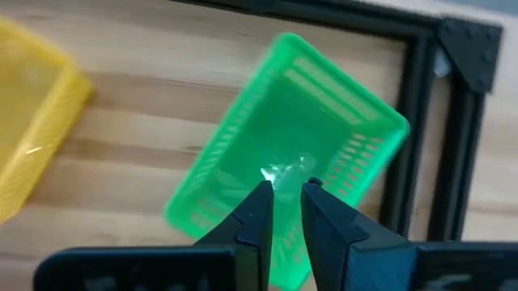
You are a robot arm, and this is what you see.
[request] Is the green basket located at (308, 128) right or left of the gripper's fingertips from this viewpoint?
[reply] right
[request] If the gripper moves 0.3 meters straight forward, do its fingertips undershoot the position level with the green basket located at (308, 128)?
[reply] no
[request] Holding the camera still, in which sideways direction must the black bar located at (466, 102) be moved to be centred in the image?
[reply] left
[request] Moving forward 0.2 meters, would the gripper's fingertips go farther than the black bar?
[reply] yes
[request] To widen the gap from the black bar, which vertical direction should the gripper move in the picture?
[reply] down
